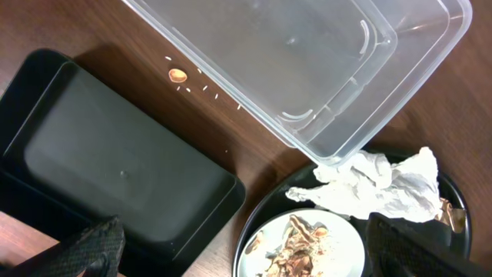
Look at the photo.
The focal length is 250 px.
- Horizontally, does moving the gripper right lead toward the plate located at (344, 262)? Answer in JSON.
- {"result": true}
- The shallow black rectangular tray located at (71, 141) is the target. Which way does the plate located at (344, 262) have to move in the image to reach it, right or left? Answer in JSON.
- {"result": "left"}
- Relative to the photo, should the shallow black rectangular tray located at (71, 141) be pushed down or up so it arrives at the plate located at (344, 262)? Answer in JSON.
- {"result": "down"}
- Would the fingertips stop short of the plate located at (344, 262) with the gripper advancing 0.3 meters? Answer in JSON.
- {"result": false}
